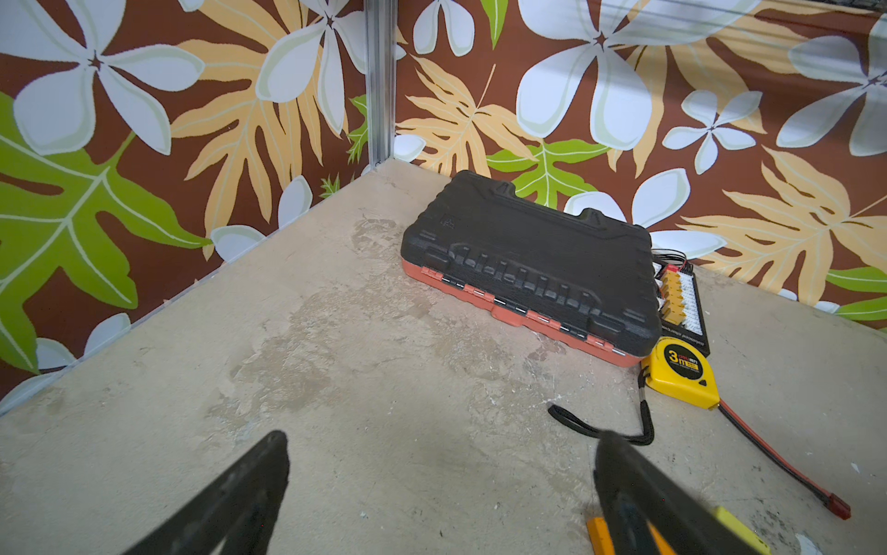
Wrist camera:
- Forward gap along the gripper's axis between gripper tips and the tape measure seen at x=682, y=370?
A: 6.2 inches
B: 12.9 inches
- A
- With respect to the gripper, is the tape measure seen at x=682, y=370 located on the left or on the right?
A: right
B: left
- A
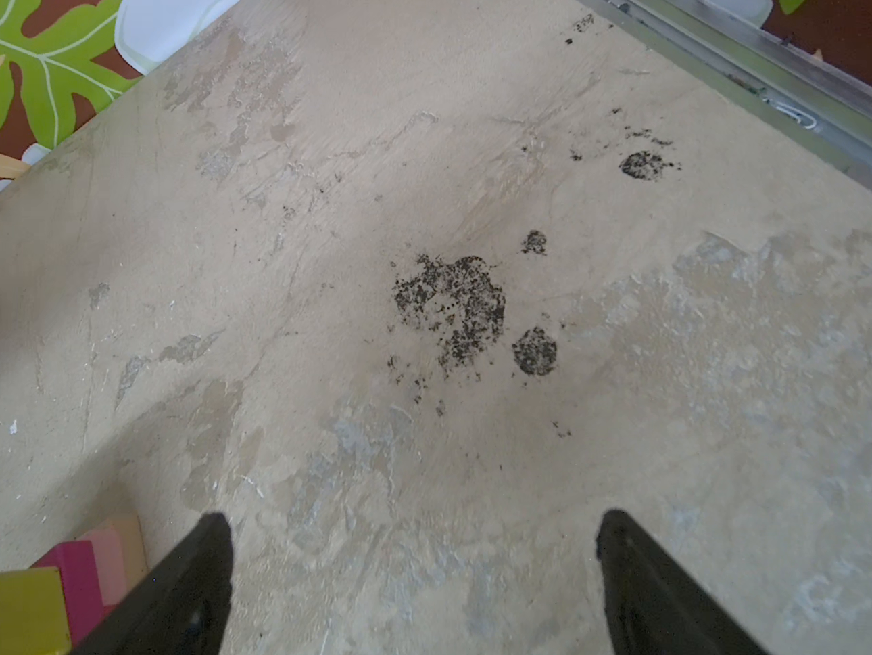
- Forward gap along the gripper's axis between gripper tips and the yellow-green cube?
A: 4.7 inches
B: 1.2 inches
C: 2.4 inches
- B
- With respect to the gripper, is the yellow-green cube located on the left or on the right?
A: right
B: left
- B
